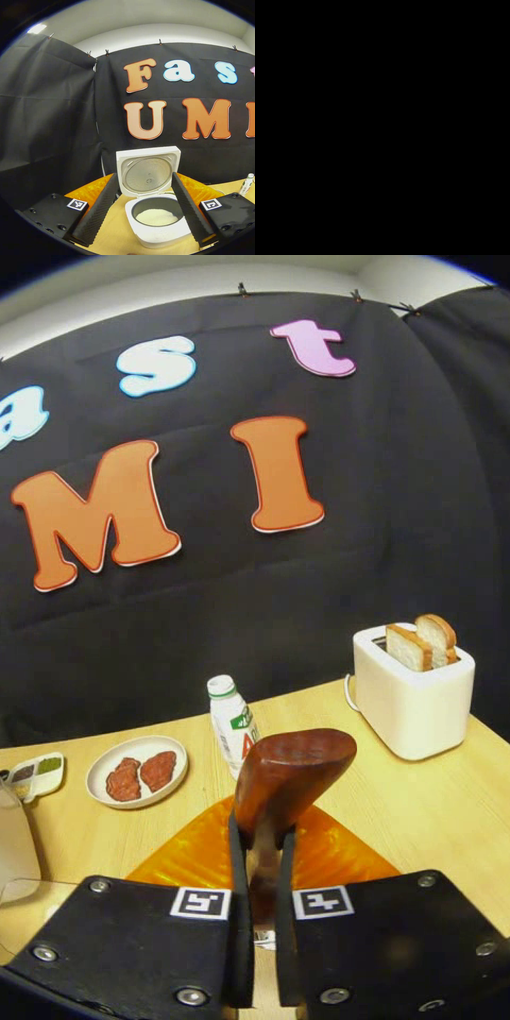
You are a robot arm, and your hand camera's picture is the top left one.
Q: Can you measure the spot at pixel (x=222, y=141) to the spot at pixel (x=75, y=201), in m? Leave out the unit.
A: 0.849
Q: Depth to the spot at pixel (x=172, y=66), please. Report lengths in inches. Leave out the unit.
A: 27.1
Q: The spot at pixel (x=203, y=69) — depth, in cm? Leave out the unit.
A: 58.8
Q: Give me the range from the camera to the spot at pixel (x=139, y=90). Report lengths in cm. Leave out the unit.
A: 80.7
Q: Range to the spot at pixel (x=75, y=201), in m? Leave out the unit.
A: 0.071
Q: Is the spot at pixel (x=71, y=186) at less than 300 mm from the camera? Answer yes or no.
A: No
